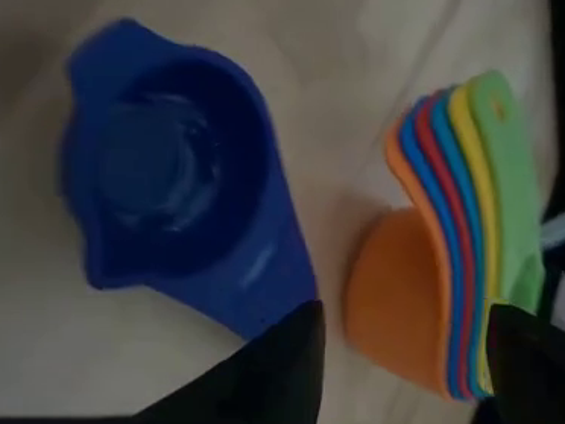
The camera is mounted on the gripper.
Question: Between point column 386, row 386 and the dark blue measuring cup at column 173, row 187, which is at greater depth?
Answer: point column 386, row 386

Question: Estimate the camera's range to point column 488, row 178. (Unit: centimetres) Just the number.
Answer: 15.1

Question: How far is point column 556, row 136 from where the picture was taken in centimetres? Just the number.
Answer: 47.4

